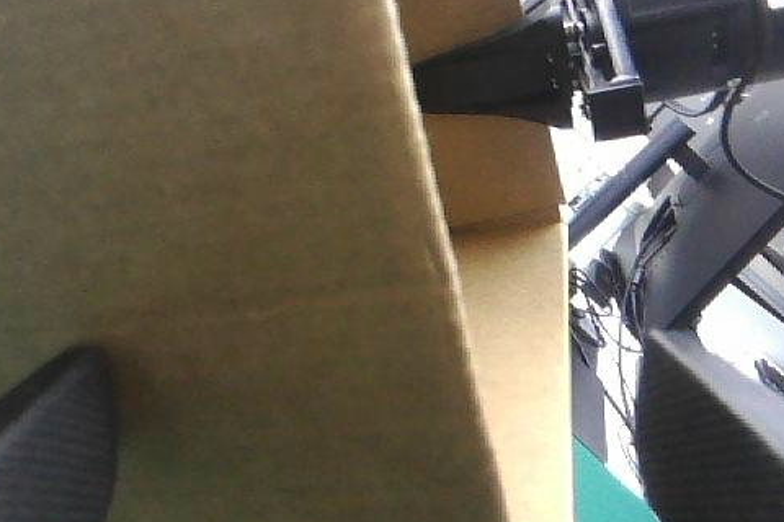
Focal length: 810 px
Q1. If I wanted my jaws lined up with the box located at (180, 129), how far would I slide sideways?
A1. left 1 inch

